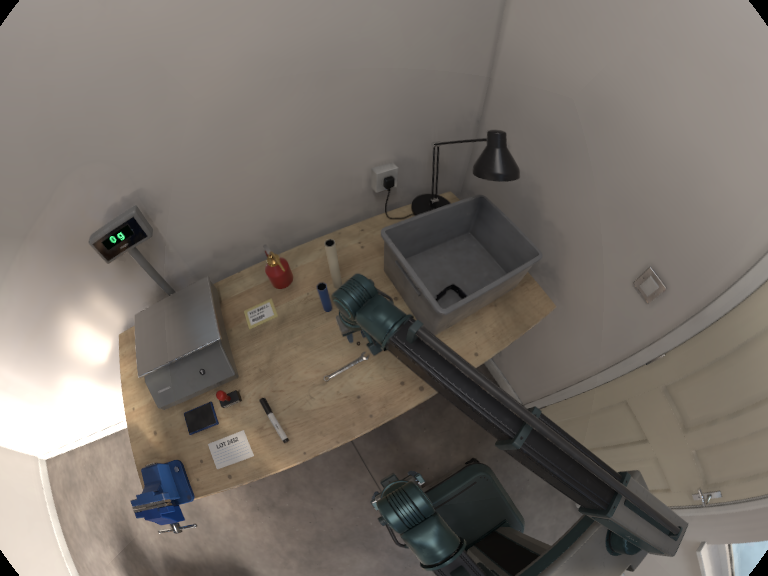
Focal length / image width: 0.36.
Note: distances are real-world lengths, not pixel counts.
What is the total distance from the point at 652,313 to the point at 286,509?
73.59 inches

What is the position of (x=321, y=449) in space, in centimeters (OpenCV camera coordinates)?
(-15.7, 40.5, 61.1)

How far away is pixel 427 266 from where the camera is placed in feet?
2.995

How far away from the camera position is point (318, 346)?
759mm

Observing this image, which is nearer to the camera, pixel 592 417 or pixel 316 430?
pixel 316 430

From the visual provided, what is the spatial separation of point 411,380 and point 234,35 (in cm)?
94.5

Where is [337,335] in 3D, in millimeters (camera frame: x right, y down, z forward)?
(-132, 135, 780)

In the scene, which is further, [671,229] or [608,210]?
[608,210]

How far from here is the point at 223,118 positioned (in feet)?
1.660

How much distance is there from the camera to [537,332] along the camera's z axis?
1.126 m

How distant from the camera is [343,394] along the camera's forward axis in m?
0.691

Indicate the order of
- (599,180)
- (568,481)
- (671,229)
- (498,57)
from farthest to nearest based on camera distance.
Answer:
1. (498,57)
2. (599,180)
3. (671,229)
4. (568,481)

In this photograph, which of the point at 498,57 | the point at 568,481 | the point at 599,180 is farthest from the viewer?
the point at 498,57

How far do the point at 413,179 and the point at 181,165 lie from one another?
2.635ft

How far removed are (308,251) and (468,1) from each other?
98.1 centimetres

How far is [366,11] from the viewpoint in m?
0.439

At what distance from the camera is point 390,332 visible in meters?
0.431

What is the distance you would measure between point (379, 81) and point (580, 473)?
983mm

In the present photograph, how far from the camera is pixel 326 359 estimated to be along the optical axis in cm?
74.0

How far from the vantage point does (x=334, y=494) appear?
1220 millimetres

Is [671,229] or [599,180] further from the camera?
[599,180]

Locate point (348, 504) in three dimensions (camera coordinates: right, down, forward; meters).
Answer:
(-0.192, 1.172, 1.193)

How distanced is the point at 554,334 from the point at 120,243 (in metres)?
1.539
